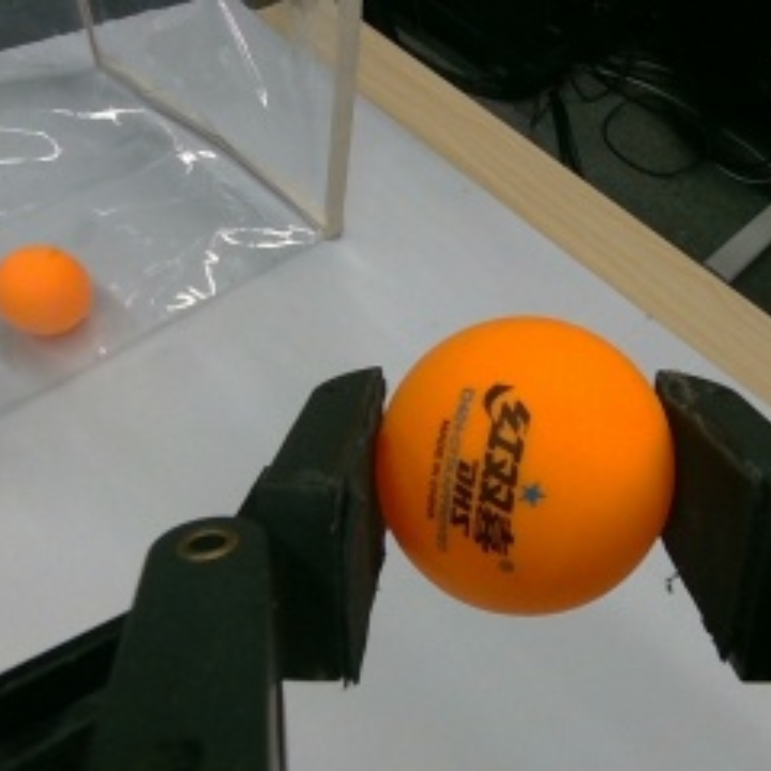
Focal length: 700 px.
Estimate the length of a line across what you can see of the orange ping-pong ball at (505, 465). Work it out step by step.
Real size ≈ 3.3 cm
Opposite edges: (377, 465), (673, 465)
Size in the image = 673 − 377 = 296 px
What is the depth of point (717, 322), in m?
0.471
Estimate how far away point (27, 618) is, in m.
0.260
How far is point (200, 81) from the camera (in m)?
0.454
